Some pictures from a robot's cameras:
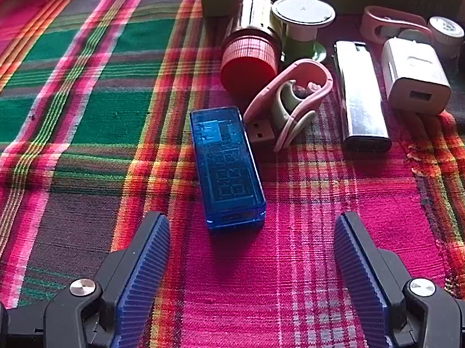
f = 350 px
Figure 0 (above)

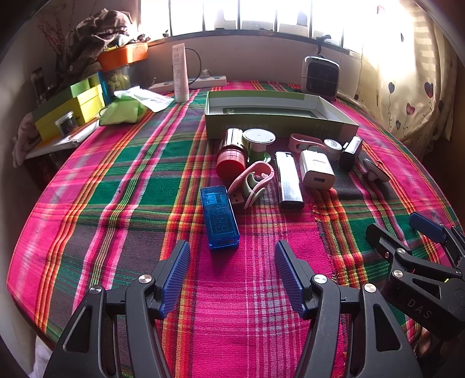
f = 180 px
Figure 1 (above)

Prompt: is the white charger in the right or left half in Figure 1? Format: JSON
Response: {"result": "right"}

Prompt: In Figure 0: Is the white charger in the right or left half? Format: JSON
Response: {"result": "right"}

